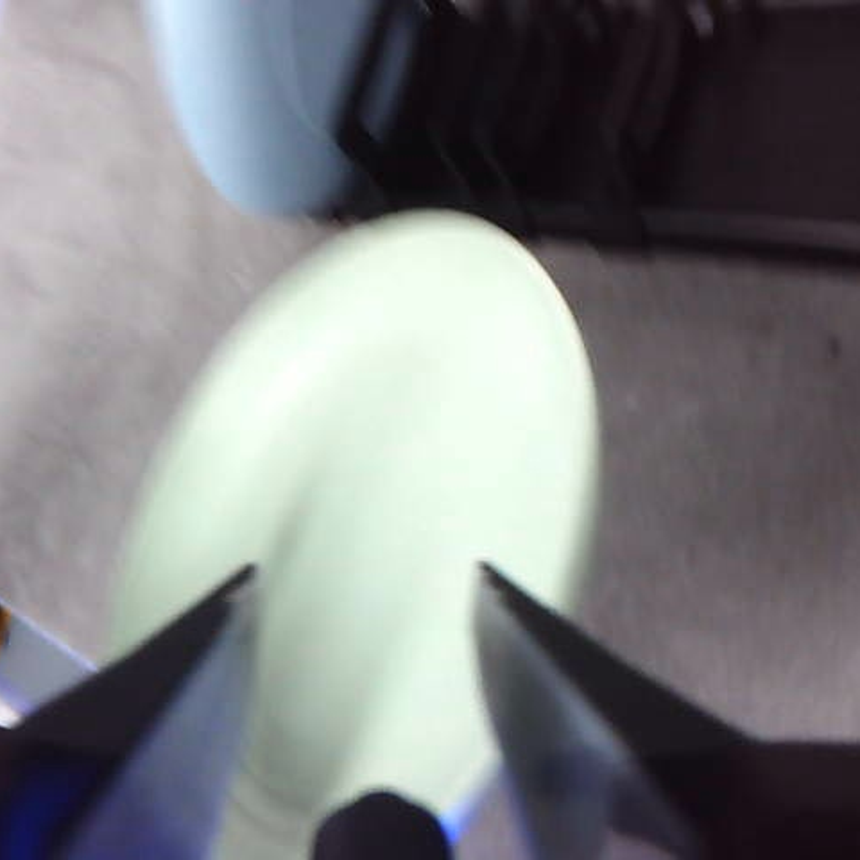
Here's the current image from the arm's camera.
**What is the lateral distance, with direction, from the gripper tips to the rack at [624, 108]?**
9.4 cm to the right

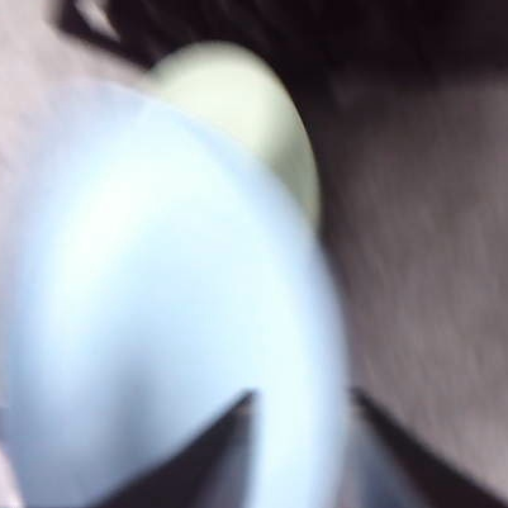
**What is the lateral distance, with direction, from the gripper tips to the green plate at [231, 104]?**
3.9 cm to the left

